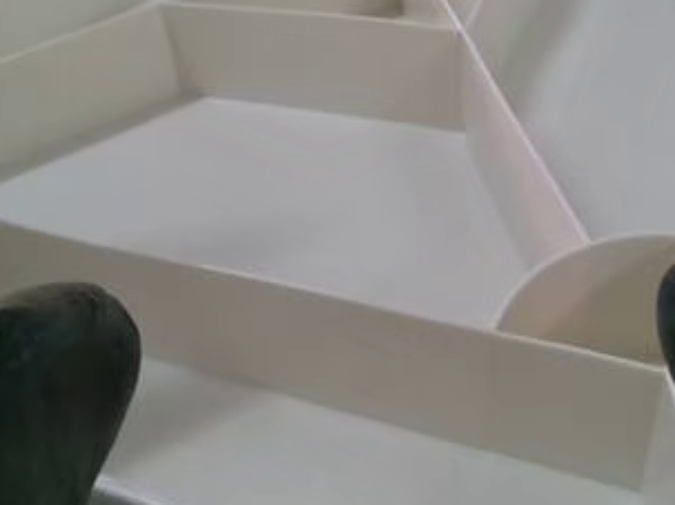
the surface at (x=306, y=410) depth (from camera) = 6.4 in
the surface at (x=210, y=296) distance from viewpoint = 6.1 in
3D distance between the surface at (x=284, y=285) and the surface at (x=384, y=345) = 0.8 in
estimated depth of the surface at (x=43, y=256) = 6.4 in
camera depth of the surface at (x=504, y=321) = 6.1 in
the surface at (x=284, y=285) depth = 5.8 in
